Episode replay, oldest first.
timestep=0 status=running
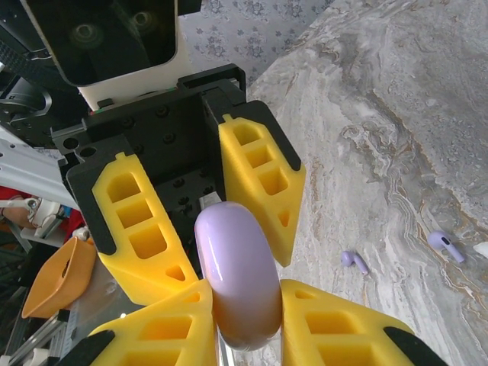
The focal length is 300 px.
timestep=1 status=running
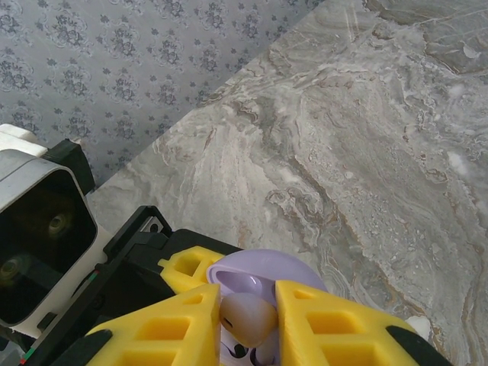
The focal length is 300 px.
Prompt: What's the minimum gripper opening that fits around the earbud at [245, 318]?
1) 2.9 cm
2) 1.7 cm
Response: 2

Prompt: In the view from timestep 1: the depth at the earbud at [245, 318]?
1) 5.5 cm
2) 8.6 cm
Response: 2

